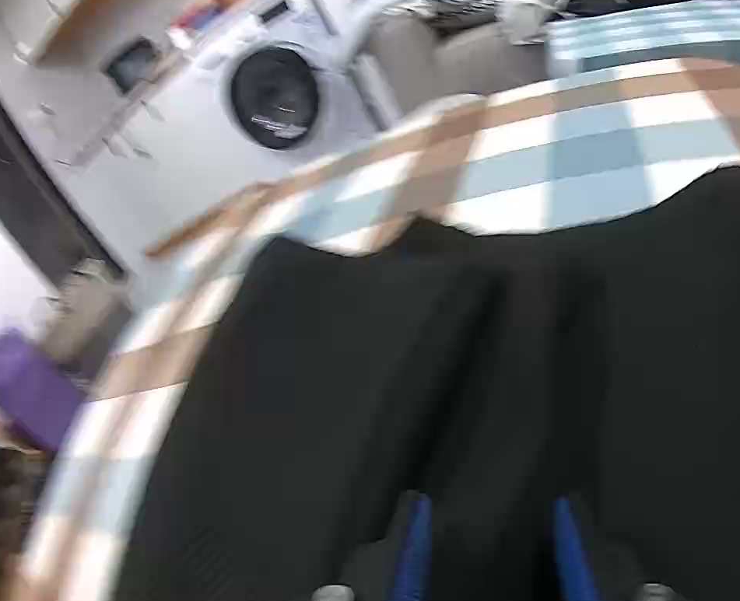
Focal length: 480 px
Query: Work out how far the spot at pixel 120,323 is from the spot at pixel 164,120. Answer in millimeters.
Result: 1500 mm.
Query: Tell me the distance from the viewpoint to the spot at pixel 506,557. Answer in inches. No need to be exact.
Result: 5 in.
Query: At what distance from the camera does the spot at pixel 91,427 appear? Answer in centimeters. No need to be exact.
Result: 44 cm.
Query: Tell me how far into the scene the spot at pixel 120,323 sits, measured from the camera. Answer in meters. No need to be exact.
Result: 1.85 m.
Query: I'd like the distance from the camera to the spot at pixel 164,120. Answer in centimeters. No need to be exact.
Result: 271 cm.
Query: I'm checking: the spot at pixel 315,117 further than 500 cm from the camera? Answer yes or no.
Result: No.
